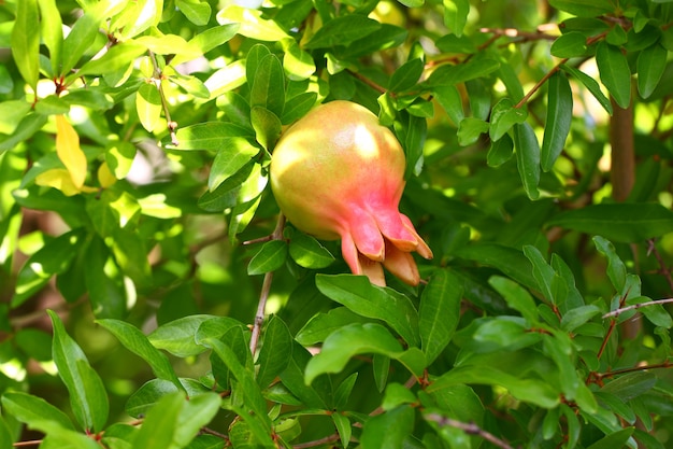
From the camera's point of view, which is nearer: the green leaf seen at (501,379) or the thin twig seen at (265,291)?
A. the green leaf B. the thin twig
A.
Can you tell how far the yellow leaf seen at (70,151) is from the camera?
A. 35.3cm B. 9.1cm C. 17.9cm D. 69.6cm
D.
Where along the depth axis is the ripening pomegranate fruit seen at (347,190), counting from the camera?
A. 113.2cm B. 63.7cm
B.
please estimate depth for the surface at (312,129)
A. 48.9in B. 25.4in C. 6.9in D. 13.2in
B.
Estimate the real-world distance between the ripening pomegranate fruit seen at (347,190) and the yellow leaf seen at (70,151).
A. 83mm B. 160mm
B.
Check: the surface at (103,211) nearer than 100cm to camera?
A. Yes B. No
A.
